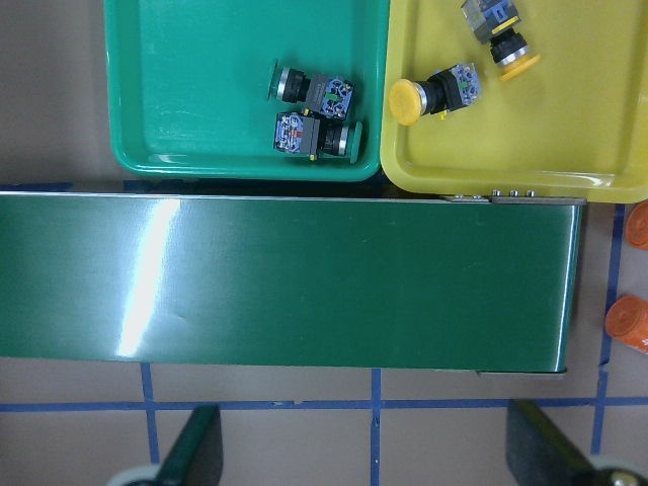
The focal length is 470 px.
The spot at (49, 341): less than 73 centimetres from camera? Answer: yes
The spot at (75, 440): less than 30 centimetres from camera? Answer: no
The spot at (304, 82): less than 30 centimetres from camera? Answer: no
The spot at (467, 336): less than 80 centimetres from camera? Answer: yes
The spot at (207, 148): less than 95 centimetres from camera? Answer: yes
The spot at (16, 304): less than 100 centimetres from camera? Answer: yes
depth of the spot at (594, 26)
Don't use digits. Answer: forty-three centimetres
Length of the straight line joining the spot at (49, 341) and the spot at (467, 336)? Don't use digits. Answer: thirty-seven centimetres
